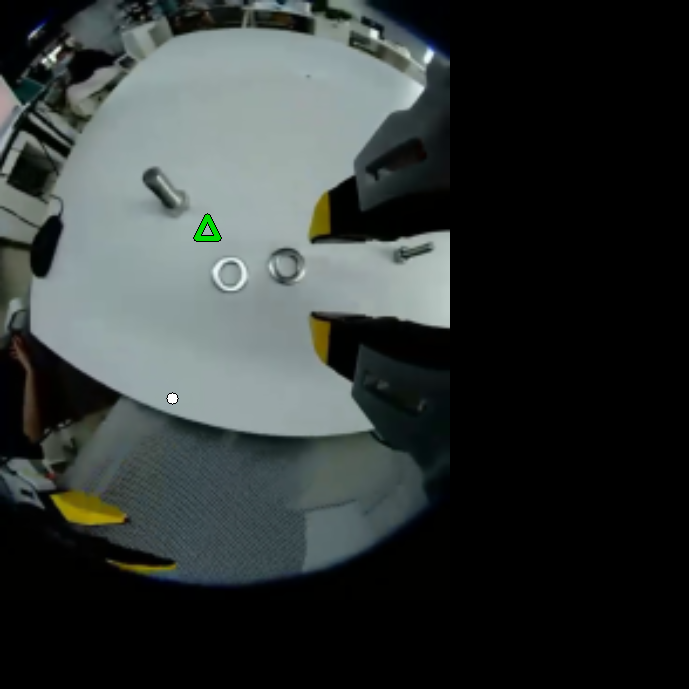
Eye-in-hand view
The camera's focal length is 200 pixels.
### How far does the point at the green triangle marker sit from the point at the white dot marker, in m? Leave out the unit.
0.200

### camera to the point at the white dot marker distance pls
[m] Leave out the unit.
0.202

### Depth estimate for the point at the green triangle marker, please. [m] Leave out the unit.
0.205

